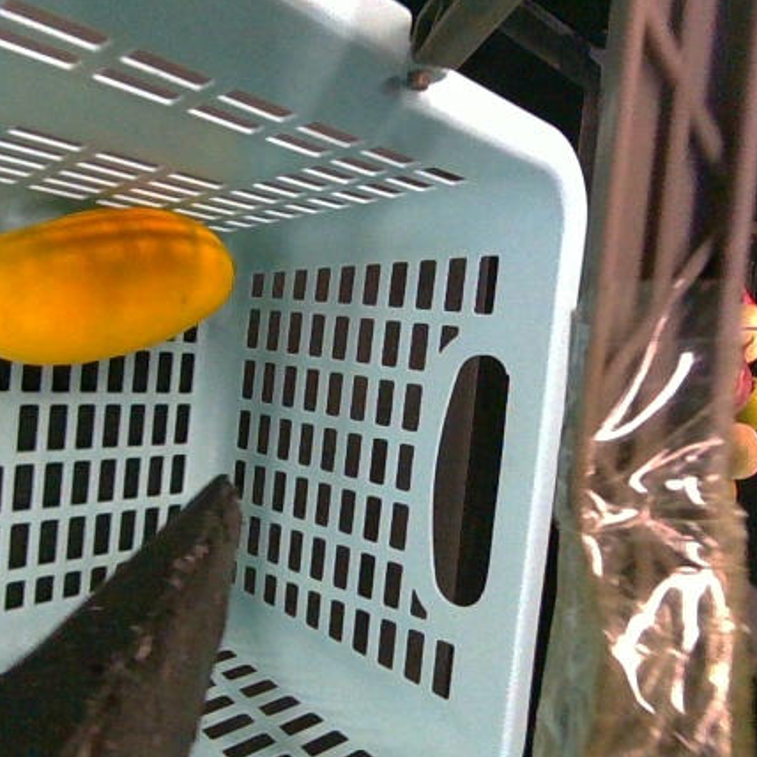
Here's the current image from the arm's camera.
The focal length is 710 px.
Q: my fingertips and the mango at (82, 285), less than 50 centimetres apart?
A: Yes.
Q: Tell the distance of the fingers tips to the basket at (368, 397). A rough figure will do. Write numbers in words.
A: Twenty-three centimetres.
